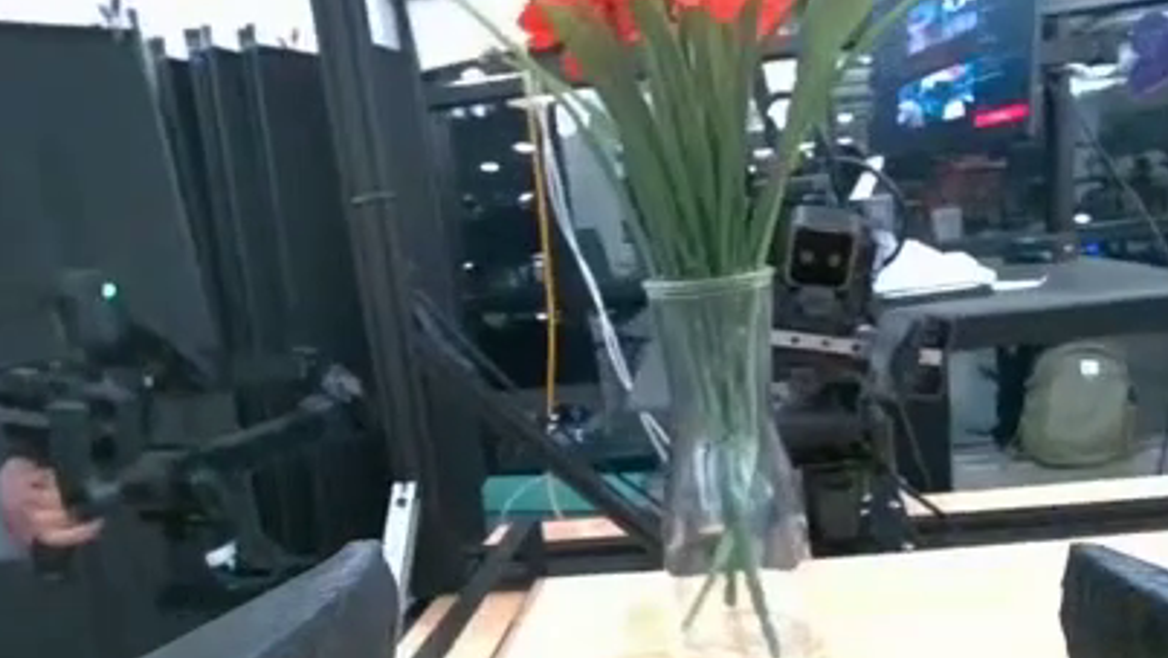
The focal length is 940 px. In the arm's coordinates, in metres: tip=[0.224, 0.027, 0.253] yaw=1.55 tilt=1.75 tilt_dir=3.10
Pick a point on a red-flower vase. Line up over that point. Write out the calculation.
Red-flower vase: pixel (720, 479)
Going straight down, the gripper lands: below the picture
Gap right in the picture: about 0.006 m
Gap up in the picture: about 0.216 m
Picture right, in the arm's axes = (cos(yaw), sin(yaw)) = (cos(1.55), sin(1.55)) = (0.021, 1.000)
Picture up, in the arm's axes = (-sin(yaw), cos(yaw)) = (-1.000, 0.021)
Move = gap right * picture right + gap up * picture up = 0.006 * (0.021, 1.000) + 0.216 * (-1.000, 0.021) = (-0.216, 0.011) m
Goal = tip + move = (0.224, 0.027) + (-0.216, 0.011) = (0.008, 0.038) m
Length of the move = sqrt((-0.216)^2 + 0.011^2) = 0.216 m
Lined up before the move (within 0.02 m)? 0.216 >= 0.02, so no
